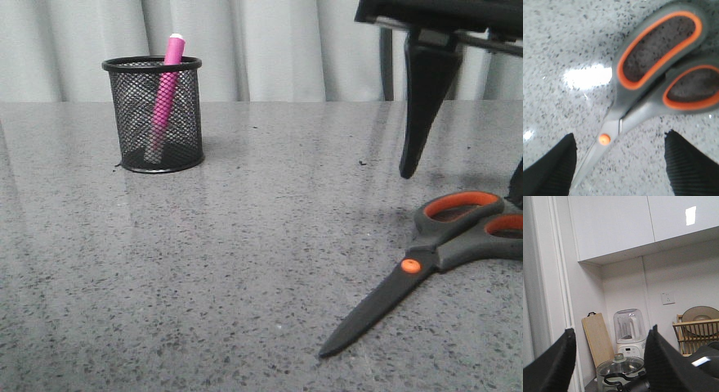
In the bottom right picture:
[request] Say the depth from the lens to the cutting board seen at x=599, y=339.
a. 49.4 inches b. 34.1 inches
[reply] a.
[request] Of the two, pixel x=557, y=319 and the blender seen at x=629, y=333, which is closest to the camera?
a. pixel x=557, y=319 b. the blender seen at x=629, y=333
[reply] a.
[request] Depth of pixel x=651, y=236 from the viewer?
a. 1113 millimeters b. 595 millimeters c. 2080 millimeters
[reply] a.
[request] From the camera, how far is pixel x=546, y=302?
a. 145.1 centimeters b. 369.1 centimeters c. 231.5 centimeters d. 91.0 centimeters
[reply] d.
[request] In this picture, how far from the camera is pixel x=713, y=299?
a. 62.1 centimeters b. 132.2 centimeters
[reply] b.
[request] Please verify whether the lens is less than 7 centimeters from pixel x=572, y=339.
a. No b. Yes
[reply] a.
